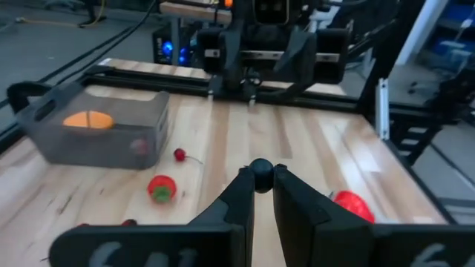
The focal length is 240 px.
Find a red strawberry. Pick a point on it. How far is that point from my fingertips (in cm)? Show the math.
Where the fingertips would meet: at (262, 177), depth: about 11.0 cm
Red strawberry: at (162, 185), depth: about 33.3 cm
Forward = object depth - fingertip depth = 33.3 - 11.0 = 22.3 cm
Right of the fingertips: about -11.8 cm
Down from the fingertips: about 5.0 cm
Distance = sqrt(forward^2 + right^2 + down^2) = sqrt(22.3^2 + (-11.8)^2 + 5.0^2) = 25.7 cm
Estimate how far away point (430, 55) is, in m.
3.547
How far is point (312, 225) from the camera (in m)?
0.061
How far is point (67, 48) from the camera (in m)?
2.717
